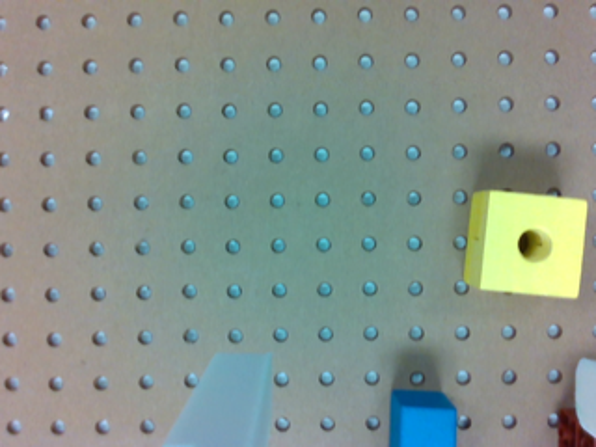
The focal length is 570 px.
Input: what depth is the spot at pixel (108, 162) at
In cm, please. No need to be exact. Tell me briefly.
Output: 32 centimeters, roughly.
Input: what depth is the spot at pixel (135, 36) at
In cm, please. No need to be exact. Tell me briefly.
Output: 32 centimeters, roughly.
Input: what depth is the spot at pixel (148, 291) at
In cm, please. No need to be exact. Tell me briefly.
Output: 32 centimeters, roughly.
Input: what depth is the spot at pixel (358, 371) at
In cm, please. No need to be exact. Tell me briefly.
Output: 32 centimeters, roughly.
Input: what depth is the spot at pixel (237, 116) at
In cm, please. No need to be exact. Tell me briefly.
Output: 32 centimeters, roughly.
